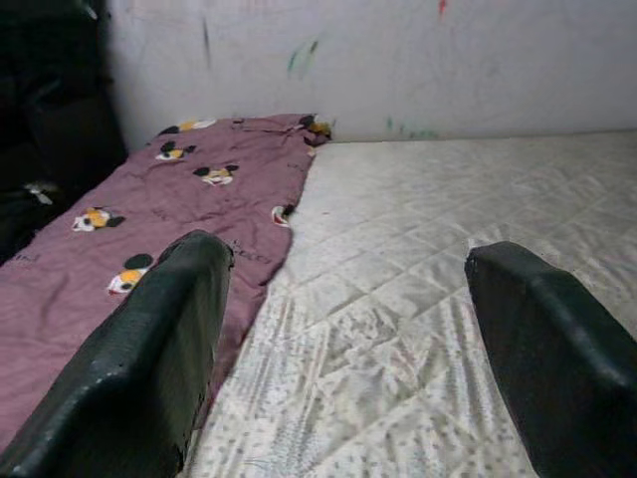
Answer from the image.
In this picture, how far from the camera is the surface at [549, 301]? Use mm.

70 mm

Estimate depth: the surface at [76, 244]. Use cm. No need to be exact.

91 cm

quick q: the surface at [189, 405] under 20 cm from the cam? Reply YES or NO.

YES

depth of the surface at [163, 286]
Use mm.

70 mm

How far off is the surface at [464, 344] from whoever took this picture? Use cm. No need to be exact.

58 cm

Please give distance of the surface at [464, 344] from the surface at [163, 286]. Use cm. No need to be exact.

58 cm

